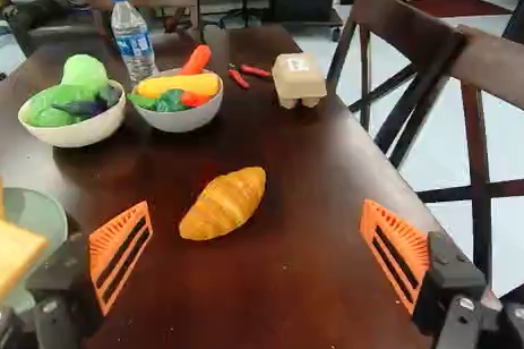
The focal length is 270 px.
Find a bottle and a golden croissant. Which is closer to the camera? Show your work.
Bottle: pixel (130, 33), depth ~ 49.4 cm
Golden croissant: pixel (229, 199), depth ~ 33.7 cm
Compare the depths: 33.7 < 49.4
Answer: golden croissant
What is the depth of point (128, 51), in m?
0.514
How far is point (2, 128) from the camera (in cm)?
52.3
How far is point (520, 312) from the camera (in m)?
0.101
